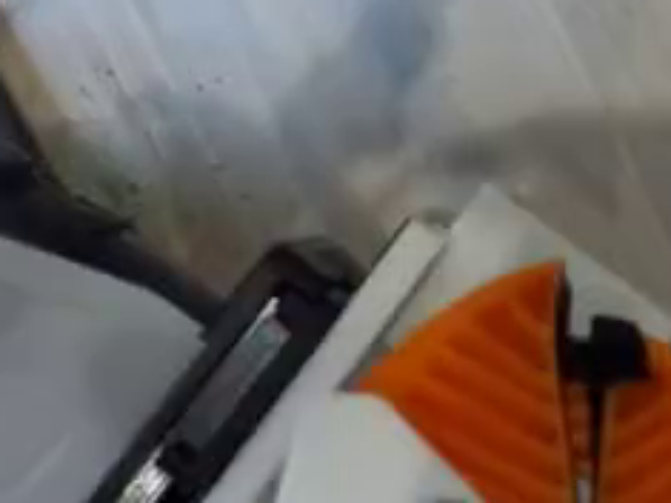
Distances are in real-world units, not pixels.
The distance of the spot at (215, 1) from the spot at (418, 24) is about 0.075 meters.
The z-distance from the camera to the spot at (418, 24) is 0.387 meters.
In camera coordinates, the spot at (404, 107) has a depth of 0.391 meters.
By my estimate, the screw @ (606, 352) is 0.156 meters from the camera.
